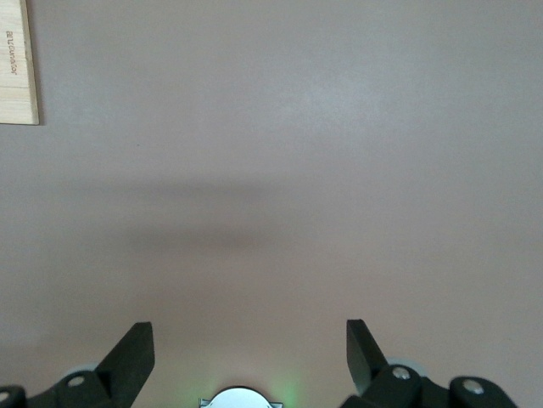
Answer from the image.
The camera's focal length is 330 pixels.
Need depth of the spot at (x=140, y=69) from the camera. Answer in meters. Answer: approx. 0.588 m
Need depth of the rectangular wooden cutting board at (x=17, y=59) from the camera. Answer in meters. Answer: approx. 0.569 m
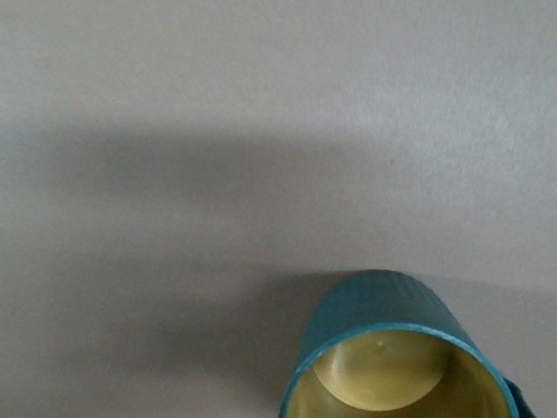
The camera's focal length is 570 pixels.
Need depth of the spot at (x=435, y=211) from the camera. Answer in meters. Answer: approx. 0.263 m
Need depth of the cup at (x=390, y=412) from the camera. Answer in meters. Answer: approx. 0.271 m
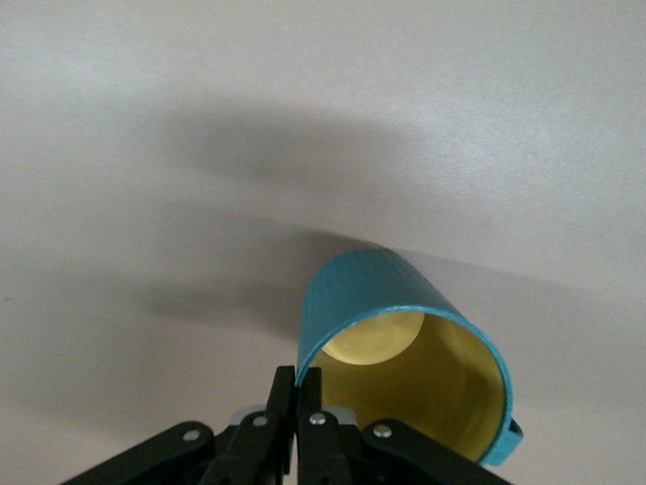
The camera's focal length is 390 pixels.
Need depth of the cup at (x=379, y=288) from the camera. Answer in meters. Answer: approx. 0.153 m
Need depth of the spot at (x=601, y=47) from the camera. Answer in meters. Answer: approx. 0.196 m
